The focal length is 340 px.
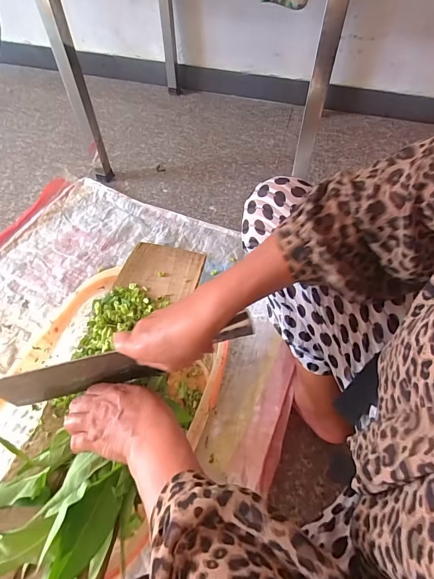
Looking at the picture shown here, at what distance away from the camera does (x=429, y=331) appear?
0.795 feet

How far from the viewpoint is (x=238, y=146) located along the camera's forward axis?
122.7 cm

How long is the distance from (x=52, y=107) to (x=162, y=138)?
0.55 meters

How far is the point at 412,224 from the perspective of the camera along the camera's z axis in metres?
0.30

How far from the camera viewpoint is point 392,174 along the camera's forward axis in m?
0.30

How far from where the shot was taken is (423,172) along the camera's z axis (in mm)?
271

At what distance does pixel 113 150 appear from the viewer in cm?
119.8

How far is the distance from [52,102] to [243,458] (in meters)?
1.54

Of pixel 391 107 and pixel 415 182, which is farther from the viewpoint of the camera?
pixel 391 107

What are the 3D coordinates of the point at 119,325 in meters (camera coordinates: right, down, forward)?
(-0.147, 0.048, 0.540)

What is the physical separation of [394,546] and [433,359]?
0.378ft

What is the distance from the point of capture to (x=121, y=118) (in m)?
1.33

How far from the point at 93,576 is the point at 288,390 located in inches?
15.88

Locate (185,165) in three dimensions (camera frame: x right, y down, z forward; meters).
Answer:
(-0.110, -0.443, 1.159)

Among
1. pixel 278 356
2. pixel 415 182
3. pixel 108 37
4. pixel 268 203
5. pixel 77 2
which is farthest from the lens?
pixel 108 37

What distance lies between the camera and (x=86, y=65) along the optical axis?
4.752 feet

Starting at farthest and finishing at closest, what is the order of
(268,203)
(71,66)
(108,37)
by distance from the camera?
(108,37) > (71,66) > (268,203)

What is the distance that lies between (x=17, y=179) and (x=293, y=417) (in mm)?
1111

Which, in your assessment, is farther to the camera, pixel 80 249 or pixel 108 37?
pixel 108 37

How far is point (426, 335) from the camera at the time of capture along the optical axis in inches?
9.67

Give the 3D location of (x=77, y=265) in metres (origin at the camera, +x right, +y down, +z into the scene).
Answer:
(-0.368, -0.072, 0.921)

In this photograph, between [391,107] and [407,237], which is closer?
[407,237]

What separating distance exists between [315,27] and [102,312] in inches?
49.30
